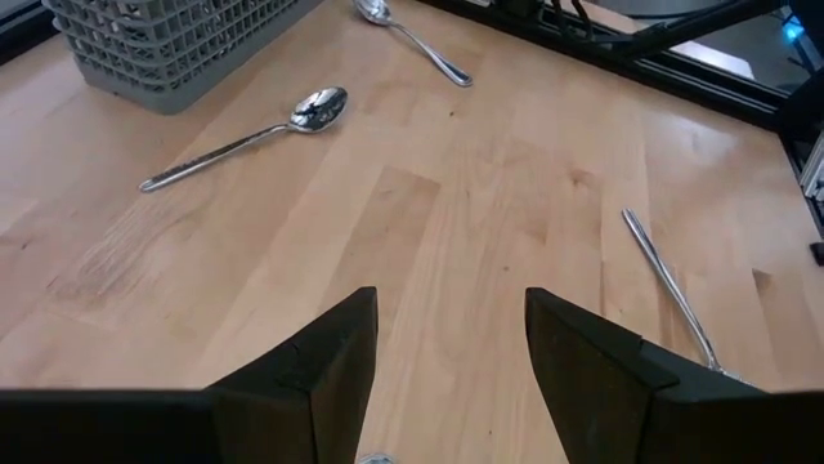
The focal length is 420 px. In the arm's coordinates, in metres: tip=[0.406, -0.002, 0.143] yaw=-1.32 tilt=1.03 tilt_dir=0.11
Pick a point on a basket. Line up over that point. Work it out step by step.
Basket: pixel (159, 49)
Spot straight below the gripper: (373, 439)
Offset right in the picture ≈ -0.173 m
Offset up in the picture ≈ 0.223 m
Picture right, in the arm's axes = (cos(yaw), sin(yaw)) = (cos(-1.32), sin(-1.32)) = (0.248, -0.969)
Picture up, in the arm's axes = (-sin(yaw), cos(yaw)) = (0.969, 0.248)
Move = offset right × picture right + offset up × picture up = -0.173 × (0.248, -0.969) + 0.223 × (0.969, 0.248) = (0.173, 0.223) m
Goal = tip + move = (0.406, -0.002) + (0.173, 0.223) = (0.579, 0.221) m
Length of the move = √(0.173² + 0.223²) = 0.282 m
Lined up already (within 0.02 m)? 0.282 ≥ 0.02, so no
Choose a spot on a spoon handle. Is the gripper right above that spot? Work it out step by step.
Spoon handle: pixel (184, 169)
Spot straight below the gripper: (373, 439)
Offset right in the picture ≈ -0.149 m
Offset up in the picture ≈ 0.168 m
Picture right, in the arm's axes = (cos(yaw), sin(yaw)) = (cos(-1.32), sin(-1.32)) = (0.248, -0.969)
Picture up, in the arm's axes = (-sin(yaw), cos(yaw)) = (0.969, 0.248)
Move = offset right × picture right + offset up × picture up = -0.149 × (0.248, -0.969) + 0.168 × (0.969, 0.248) = (0.126, 0.186) m
Goal = tip + move = (0.406, -0.002) + (0.126, 0.186) = (0.532, 0.184) m
Length of the move = √(0.126² + 0.186²) = 0.225 m
Lined up (within 0.02 m)? 0.225 ≥ 0.02, so no
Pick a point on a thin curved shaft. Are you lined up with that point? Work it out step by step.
Thin curved shaft: pixel (634, 223)
Spot straight below the gripper: (373, 439)
Offset right in the picture ≈ 0.218 m
Offset up in the picture ≈ 0.183 m
Picture right, in the arm's axes = (cos(yaw), sin(yaw)) = (cos(-1.32), sin(-1.32)) = (0.248, -0.969)
Picture up, in the arm's axes = (-sin(yaw), cos(yaw)) = (0.969, 0.248)
Move = offset right × picture right + offset up × picture up = 0.218 × (0.248, -0.969) + 0.183 × (0.969, 0.248) = (0.231, -0.166) m
Goal = tip + move = (0.406, -0.002) + (0.231, -0.166) = (0.637, -0.168) m
Length of the move = √(0.231² + (-0.166)²) = 0.284 m
Lined up (within 0.02 m)? 0.284 ≥ 0.02, so no
